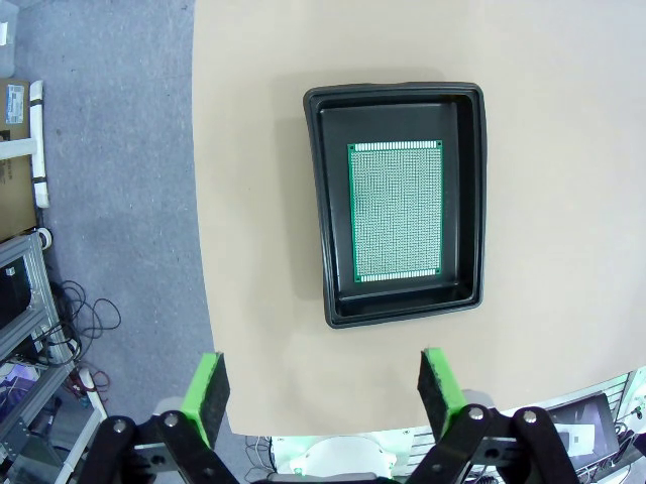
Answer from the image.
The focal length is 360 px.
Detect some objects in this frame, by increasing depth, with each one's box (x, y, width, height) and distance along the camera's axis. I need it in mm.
black plastic tray: [304, 83, 183, 245]; 275 mm
green perforated circuit board: [347, 140, 96, 142]; 294 mm
black monitor: [548, 394, 71, 77]; 548 mm
white cardboard tube: [29, 81, 20, 128]; 949 mm

